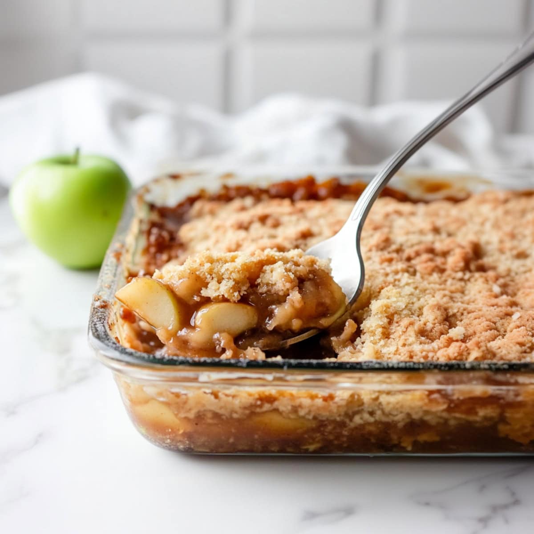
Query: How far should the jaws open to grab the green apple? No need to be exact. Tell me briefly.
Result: To fit around the green apple, the fingers should spread 3 inches.
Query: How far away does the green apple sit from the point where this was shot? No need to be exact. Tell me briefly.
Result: The distance between the lens and the green apple is 27 inches.
